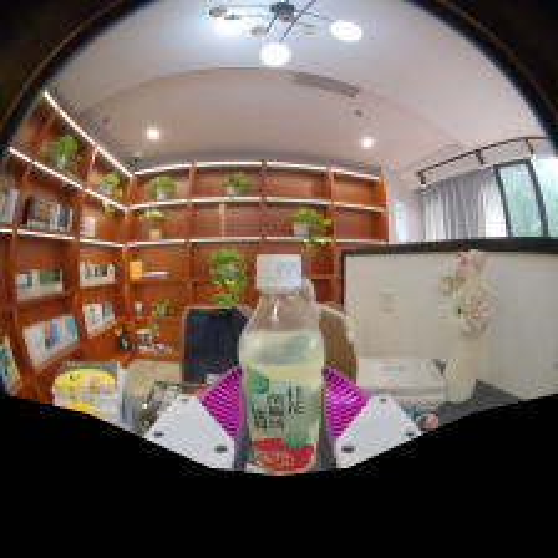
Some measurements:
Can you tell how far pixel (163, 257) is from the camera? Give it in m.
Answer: 2.266
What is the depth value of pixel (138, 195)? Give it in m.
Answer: 2.147
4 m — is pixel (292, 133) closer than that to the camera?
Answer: Yes
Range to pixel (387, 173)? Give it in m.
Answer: 2.431
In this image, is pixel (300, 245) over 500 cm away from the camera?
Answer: No
